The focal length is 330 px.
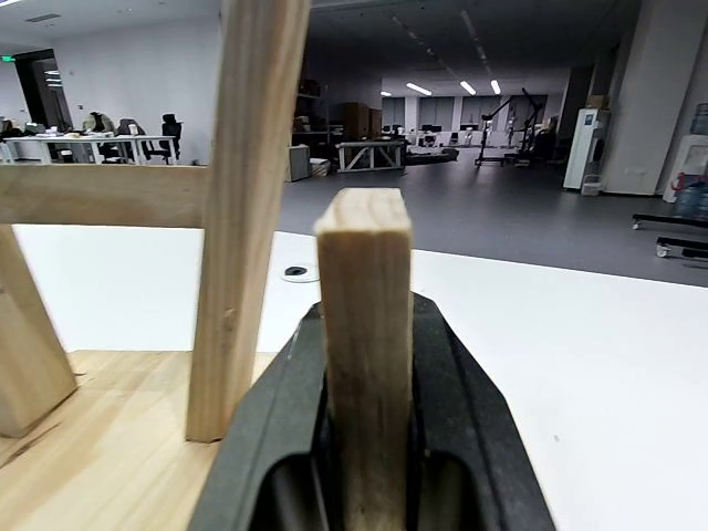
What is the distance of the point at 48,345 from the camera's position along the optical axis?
0.547 ft

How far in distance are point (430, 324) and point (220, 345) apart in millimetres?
93

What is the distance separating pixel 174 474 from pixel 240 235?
0.091 metres

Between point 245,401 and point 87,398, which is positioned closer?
point 245,401

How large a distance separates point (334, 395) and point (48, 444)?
15.3 centimetres

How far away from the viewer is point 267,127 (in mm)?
104

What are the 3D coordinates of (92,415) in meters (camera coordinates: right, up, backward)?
(-0.119, -0.058, -0.146)

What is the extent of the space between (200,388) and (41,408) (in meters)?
0.081

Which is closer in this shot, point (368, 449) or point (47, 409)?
point (368, 449)

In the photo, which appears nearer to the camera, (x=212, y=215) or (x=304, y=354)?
(x=304, y=354)

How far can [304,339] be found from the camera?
2.76 inches

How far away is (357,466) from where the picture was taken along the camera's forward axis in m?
0.064

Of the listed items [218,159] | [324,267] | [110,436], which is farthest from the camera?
[110,436]

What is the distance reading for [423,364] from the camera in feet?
0.214

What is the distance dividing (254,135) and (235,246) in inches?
1.44

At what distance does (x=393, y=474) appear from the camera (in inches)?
2.51

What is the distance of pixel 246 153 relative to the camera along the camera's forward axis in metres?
0.104

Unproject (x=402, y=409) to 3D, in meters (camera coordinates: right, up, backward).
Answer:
(0.007, -0.022, -0.059)

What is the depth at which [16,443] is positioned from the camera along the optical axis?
13.8cm

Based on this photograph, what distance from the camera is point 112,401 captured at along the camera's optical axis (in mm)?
152

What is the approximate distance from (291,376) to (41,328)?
7.00 inches

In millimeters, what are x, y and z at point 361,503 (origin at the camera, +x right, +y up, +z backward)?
(-1, -44, -67)

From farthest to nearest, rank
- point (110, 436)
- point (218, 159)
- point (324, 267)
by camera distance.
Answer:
point (110, 436), point (218, 159), point (324, 267)
